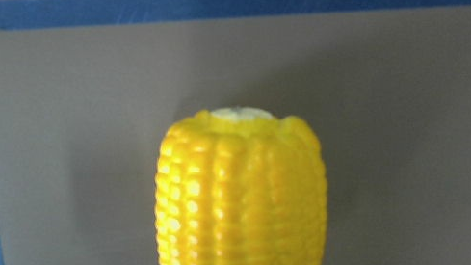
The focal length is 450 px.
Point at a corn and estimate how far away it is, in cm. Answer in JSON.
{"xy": [242, 183], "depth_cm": 11.7}
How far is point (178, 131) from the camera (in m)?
0.128
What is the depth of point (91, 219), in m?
0.160
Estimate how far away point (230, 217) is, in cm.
11.8
